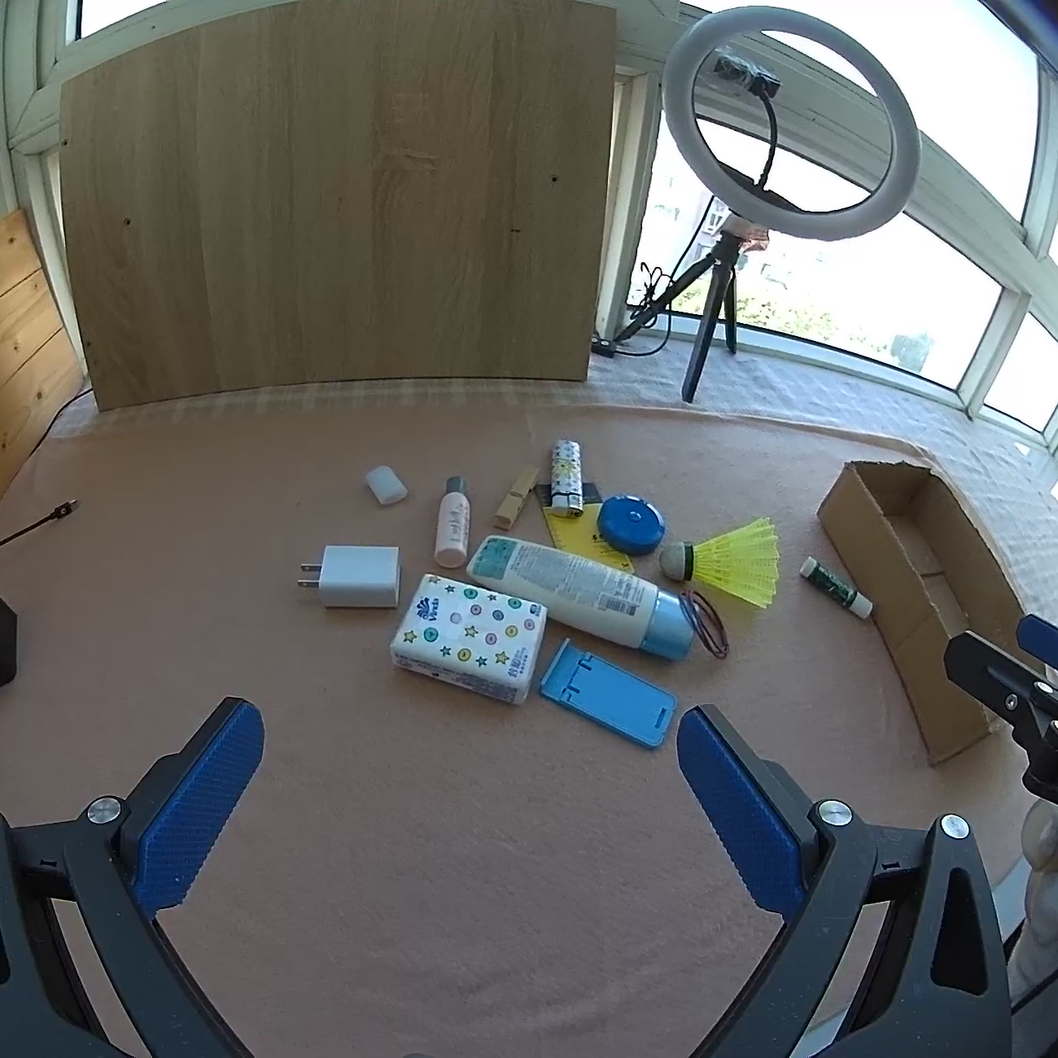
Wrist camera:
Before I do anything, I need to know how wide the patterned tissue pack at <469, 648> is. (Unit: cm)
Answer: 7.5 cm
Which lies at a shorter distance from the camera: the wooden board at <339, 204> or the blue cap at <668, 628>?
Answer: The blue cap
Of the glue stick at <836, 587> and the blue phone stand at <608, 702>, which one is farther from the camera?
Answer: The glue stick
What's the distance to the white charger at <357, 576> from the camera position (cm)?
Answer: 29.2 cm
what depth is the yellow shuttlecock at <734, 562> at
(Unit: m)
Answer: 0.295 m
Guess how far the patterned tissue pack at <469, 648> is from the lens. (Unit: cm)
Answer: 26.0 cm
